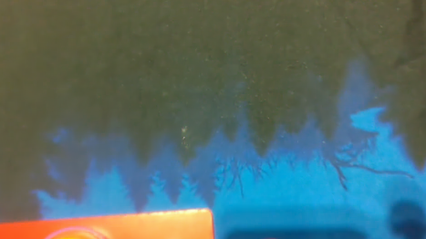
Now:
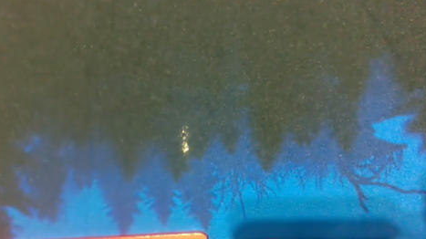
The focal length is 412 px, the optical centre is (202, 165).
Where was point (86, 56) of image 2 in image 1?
[104, 58]
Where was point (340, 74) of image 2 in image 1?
[323, 73]
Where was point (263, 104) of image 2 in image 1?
[258, 99]
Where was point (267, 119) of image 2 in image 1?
[262, 112]
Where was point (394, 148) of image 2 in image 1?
[368, 135]
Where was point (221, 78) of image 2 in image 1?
[222, 77]
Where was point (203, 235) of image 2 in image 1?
[209, 212]
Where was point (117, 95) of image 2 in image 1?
[132, 92]
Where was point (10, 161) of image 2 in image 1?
[39, 150]
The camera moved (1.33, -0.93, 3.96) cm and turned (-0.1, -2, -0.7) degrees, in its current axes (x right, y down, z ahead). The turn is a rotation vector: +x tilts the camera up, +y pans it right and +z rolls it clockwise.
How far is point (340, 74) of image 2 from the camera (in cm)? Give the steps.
Same point in image 1: (323, 73)
Lens distortion: small
With the camera's turn undone = (323, 73) rotated by (0.1, 2, 0.7) degrees = (340, 73)
Parallax in y = 73 - 74 = -1 px, too small to triangulate
Depth ≈ 24.3 cm
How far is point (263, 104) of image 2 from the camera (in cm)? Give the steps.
Same point in image 1: (258, 99)
Lens distortion: small
With the camera's turn undone = (258, 99) rotated by (0.1, 2, 0.7) degrees = (274, 99)
Parallax in x = 274 - 263 = 11 px
Pixels from centre = 274 - 202 = 72 px
Depth = (focal length · move right - pixels from centre · move ahead) / parallax = (412 · 1.33 - 72 · 3.96) / 11 = (547.96 - 285.12) / 11 = 262.84 / 11 = 23.9 cm
